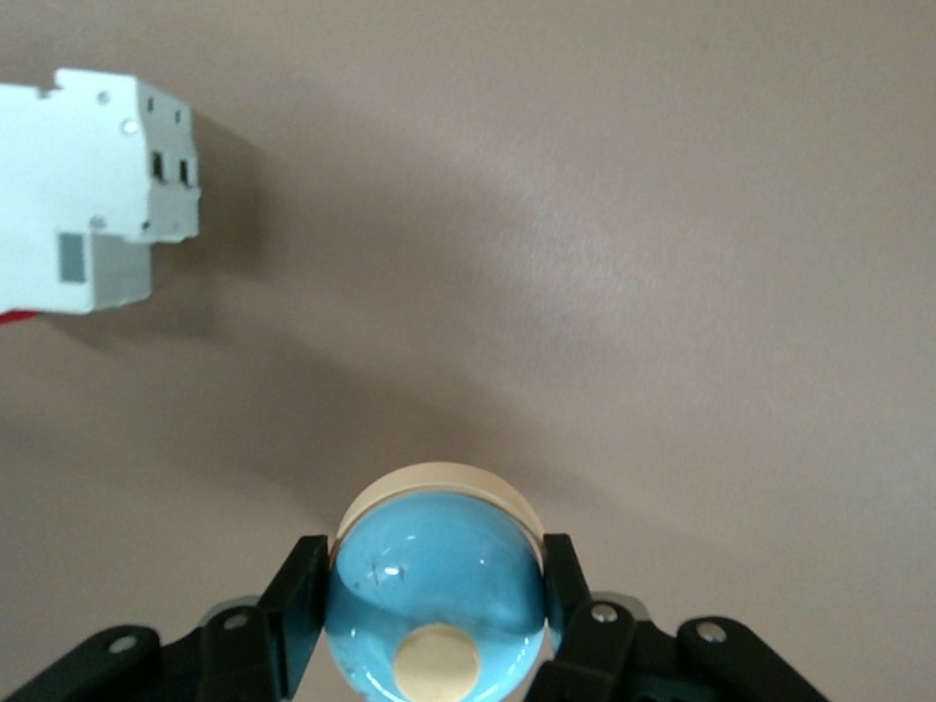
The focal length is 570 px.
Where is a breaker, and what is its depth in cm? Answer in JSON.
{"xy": [97, 190], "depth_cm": 15.8}
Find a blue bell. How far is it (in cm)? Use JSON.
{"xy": [436, 600], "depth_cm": 13.3}
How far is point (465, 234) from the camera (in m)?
0.199
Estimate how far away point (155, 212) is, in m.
0.165
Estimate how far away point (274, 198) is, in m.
0.193
